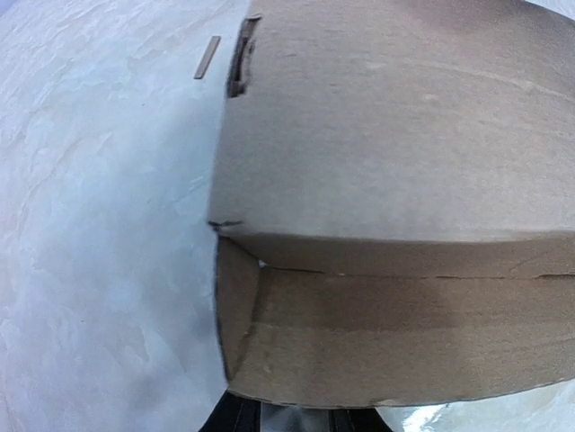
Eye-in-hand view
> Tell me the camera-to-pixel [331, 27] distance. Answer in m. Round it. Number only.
0.07
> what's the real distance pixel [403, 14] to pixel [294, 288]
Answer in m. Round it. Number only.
0.09
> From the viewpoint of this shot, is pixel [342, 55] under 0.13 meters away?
Yes
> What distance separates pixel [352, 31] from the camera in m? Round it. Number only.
0.07
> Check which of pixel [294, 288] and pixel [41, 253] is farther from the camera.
pixel [41, 253]
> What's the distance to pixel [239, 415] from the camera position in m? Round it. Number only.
0.06
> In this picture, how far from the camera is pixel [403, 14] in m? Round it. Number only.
0.07
